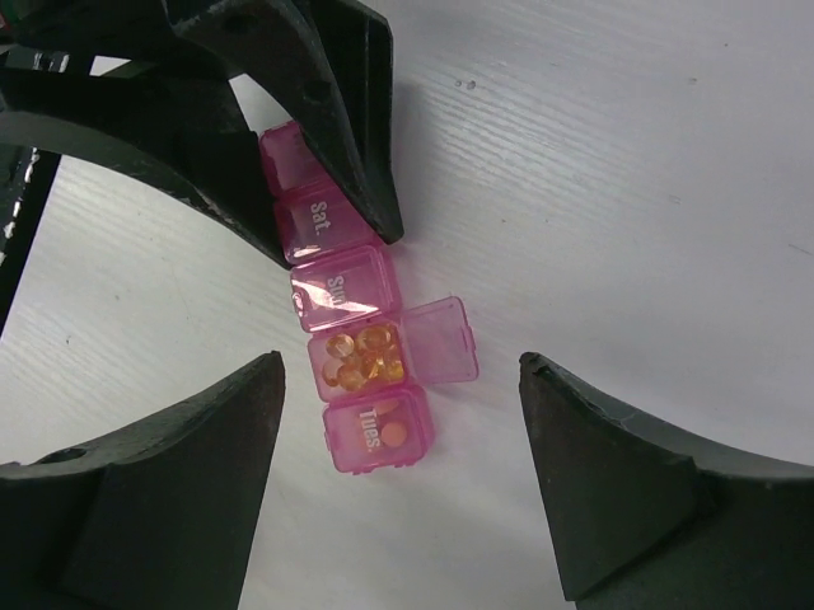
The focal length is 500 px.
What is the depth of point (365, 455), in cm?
19.2
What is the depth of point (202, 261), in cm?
23.8
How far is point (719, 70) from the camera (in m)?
0.178
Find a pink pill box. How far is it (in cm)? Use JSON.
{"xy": [379, 431], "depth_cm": 19.1}
